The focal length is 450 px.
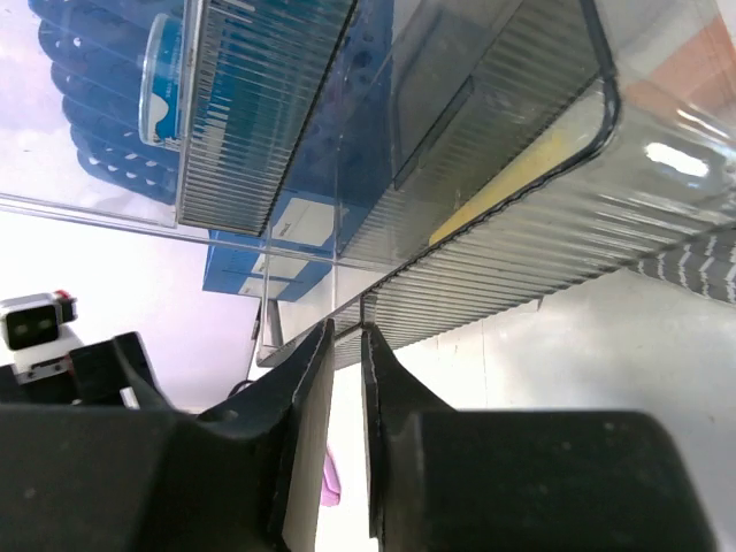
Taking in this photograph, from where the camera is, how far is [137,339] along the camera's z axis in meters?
0.423

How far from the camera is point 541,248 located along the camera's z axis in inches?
5.26

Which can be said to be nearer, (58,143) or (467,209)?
(467,209)

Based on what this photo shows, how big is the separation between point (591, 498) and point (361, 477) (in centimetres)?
34.7

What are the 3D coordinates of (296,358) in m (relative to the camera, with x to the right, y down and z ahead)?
(-0.018, 0.018, 0.109)

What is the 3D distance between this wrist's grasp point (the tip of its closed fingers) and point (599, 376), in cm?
9.3

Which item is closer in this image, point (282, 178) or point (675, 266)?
point (675, 266)

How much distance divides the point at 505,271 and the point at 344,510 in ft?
0.979

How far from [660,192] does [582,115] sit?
0.094 m

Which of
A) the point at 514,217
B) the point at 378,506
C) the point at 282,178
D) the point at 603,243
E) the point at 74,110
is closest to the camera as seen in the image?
the point at 378,506

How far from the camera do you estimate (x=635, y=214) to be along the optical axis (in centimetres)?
11.6

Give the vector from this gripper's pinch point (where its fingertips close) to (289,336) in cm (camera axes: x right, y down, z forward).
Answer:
(-10.7, 6.0, 49.8)

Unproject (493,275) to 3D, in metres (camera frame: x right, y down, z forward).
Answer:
(0.043, -0.003, 0.154)

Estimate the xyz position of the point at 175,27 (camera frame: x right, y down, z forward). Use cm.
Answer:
(-9.4, -12.5, 21.8)

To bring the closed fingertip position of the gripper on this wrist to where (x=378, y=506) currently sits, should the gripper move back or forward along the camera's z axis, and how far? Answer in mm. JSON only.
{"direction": "back", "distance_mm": 88}

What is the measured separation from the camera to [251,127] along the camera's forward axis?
20.2 cm

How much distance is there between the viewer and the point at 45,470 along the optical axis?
31mm

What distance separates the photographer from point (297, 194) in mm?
354

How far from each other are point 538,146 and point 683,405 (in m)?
0.122

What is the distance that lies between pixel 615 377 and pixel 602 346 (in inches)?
0.49

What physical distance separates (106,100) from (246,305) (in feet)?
1.469

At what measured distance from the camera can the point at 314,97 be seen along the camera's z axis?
18.8cm

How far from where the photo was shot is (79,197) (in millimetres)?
665

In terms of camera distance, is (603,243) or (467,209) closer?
(603,243)

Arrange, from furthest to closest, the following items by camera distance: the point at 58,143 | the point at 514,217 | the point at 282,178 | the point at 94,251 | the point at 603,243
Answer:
the point at 94,251 > the point at 58,143 > the point at 282,178 > the point at 603,243 > the point at 514,217

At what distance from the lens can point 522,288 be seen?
0.173 meters

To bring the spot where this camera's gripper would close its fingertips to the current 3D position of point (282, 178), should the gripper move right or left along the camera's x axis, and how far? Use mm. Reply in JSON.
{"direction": "left", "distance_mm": 39}
